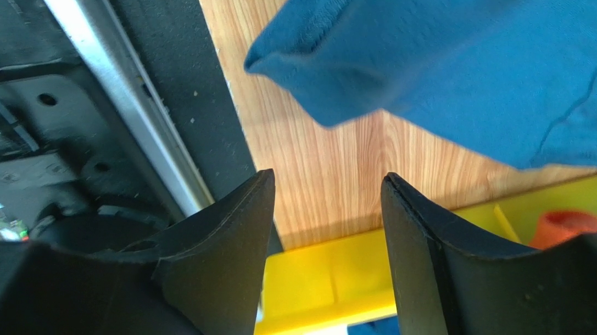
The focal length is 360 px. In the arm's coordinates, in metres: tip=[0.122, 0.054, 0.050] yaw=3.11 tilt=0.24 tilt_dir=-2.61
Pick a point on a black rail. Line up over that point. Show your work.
Black rail: at (137, 64)
Going straight down, the gripper lands at: (309, 115)
Gap right in the image ≈ -0.076 m
Gap up in the image ≈ 0.030 m
Image right, in the arm's axes = (cos(yaw), sin(yaw)) = (cos(3.11), sin(3.11)) = (-1.000, 0.032)
Image up, in the arm's axes = (-sin(yaw), cos(yaw)) = (-0.032, -1.000)
Move = gap right · image right + gap up · image up = -0.076 · (-1.000, 0.032) + 0.030 · (-0.032, -1.000) = (0.075, -0.032) m
Target = tip + move = (0.122, 0.054) + (0.075, -0.032) = (0.197, 0.022) m
Distance to move = √(0.075² + (-0.032)²) = 0.082 m
Lined up to begin with (within 0.02 m)? 0.082 ≥ 0.02, so no
